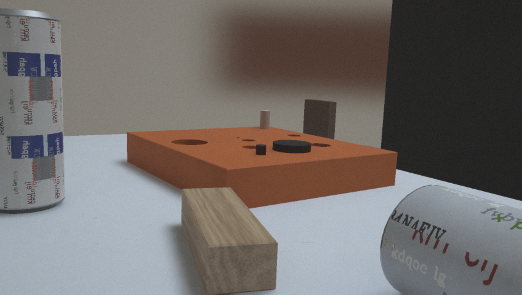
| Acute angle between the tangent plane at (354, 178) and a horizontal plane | 90° |
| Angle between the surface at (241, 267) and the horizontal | 90° |
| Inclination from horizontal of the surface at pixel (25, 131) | 90° |
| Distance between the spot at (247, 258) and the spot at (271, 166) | 14.7 cm |
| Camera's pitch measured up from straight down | 81° |
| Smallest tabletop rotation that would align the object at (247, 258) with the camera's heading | 16° |
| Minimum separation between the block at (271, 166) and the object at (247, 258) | 2.1 cm |
